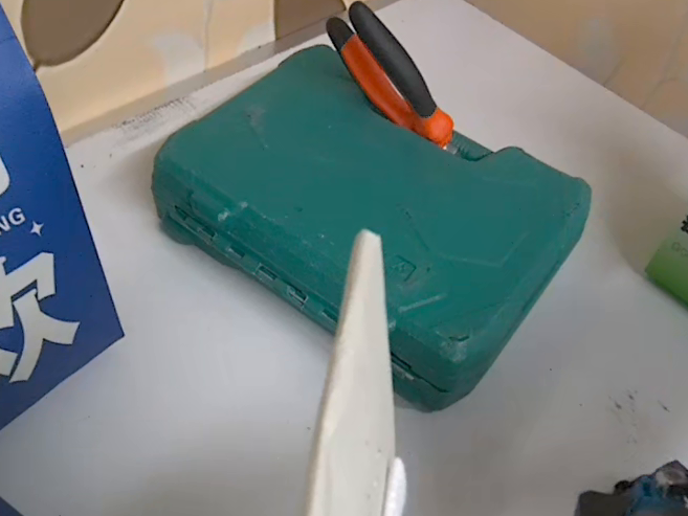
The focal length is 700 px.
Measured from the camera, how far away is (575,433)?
0.42 metres

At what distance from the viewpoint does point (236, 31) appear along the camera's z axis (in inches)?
25.23

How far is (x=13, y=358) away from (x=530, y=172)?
0.34m

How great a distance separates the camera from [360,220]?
1.412ft

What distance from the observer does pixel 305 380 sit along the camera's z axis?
1.356ft

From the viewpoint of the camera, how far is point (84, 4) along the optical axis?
0.52 m

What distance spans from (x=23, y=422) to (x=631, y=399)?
1.188 ft

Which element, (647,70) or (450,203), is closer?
(450,203)

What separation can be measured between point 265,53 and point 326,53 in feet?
0.46

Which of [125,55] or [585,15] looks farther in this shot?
[585,15]

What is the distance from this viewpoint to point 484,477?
15.28 inches

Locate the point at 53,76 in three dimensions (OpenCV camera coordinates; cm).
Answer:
(-21.6, -12.2, 52.3)

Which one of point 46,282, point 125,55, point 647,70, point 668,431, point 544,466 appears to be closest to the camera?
point 46,282

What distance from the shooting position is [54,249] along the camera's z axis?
1.104ft

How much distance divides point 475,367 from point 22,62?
0.27 meters

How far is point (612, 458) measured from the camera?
1.344ft

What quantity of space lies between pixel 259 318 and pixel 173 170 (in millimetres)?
102

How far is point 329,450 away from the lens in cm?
9.3

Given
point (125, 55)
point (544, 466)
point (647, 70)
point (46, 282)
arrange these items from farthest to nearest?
point (647, 70), point (125, 55), point (544, 466), point (46, 282)

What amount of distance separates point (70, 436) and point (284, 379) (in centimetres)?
12.4

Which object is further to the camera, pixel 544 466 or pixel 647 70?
pixel 647 70

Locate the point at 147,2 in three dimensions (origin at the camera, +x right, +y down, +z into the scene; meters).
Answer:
(-0.154, -0.180, 0.555)

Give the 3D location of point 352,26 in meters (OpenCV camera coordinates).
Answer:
(0.003, -0.135, 0.468)
